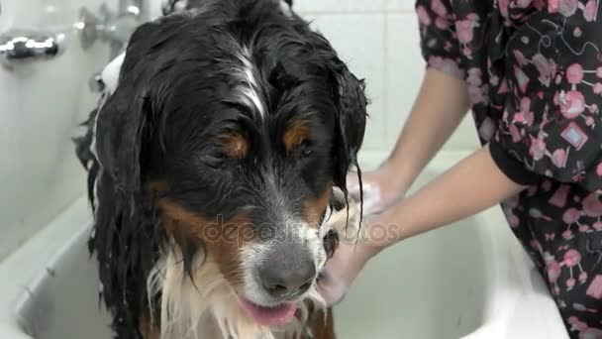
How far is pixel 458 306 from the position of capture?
136cm

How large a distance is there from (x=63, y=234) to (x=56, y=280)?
137mm

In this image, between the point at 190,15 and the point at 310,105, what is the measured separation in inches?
9.0

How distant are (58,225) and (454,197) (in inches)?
28.9

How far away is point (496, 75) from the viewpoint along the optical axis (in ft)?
3.52

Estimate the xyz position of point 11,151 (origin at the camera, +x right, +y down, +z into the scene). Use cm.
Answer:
(-48, -3, 115)

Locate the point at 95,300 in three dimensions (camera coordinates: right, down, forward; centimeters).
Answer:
(-37, 24, 126)

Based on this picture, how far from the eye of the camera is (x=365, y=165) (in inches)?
66.2

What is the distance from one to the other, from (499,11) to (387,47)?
2.43 feet

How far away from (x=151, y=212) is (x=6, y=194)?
1.15 feet

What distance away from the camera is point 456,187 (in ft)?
3.34

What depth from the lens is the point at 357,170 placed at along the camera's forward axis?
3.33 ft

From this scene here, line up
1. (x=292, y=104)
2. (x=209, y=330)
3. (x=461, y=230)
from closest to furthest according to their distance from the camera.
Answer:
1. (x=292, y=104)
2. (x=209, y=330)
3. (x=461, y=230)

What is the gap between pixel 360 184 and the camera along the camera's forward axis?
3.52 feet

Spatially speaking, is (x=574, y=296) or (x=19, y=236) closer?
(x=574, y=296)

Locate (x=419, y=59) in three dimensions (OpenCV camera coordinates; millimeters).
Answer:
(298, -276, 1750)

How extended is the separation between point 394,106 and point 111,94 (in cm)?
100

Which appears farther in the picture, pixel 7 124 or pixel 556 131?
pixel 7 124

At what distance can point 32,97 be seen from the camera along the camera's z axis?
1.20m

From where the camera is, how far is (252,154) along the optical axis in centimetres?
87

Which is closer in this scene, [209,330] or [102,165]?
[102,165]

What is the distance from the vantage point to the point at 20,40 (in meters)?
1.04

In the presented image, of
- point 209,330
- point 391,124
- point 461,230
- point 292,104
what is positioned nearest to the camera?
point 292,104
